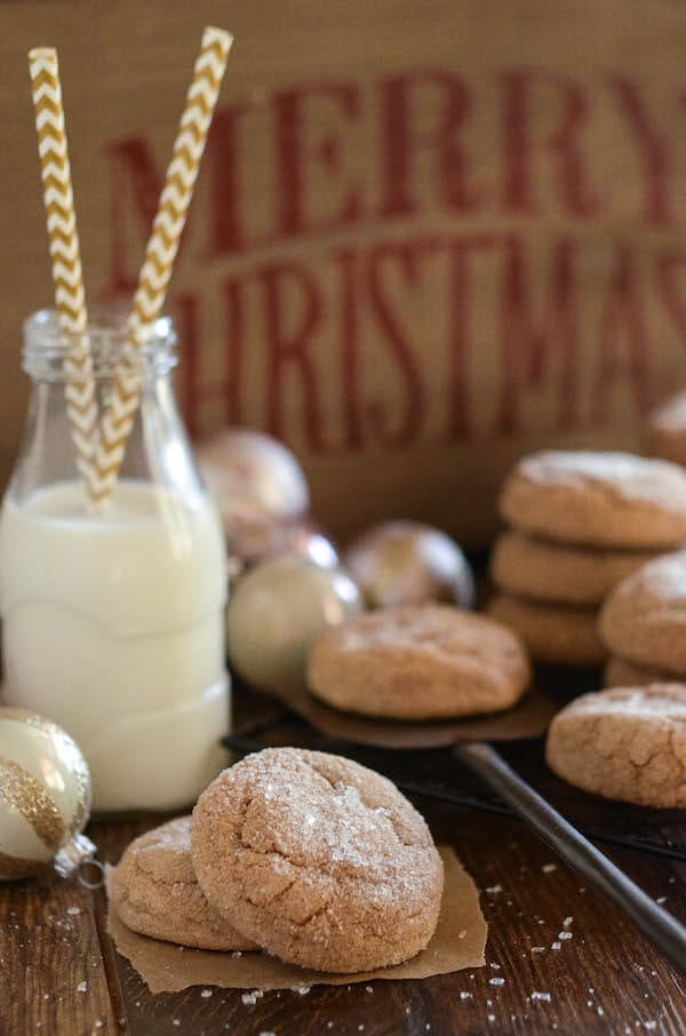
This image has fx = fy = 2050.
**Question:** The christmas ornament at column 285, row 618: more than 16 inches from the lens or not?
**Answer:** Yes

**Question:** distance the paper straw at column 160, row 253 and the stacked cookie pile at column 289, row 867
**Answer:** Around 7.2 inches

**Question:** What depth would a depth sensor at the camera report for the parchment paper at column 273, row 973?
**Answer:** Around 21.3 inches

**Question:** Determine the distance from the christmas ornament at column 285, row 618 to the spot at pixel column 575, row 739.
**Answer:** Around 5.1 inches

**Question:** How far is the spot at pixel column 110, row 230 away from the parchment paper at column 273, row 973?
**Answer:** Around 12.7 inches

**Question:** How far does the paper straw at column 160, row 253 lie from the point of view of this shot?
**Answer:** Around 23.5 inches

